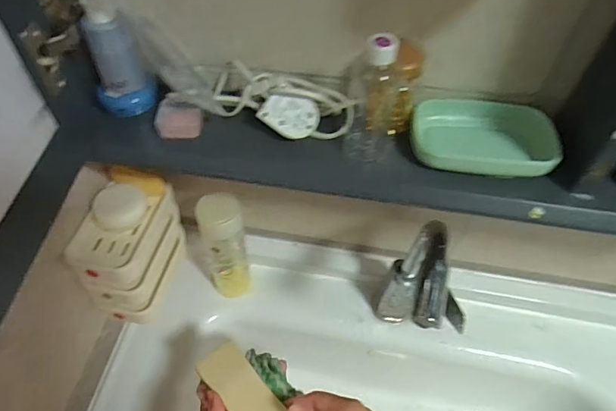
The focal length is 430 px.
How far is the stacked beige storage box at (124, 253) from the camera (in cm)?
55.8
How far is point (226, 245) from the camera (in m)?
0.602
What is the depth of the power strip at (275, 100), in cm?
43.7
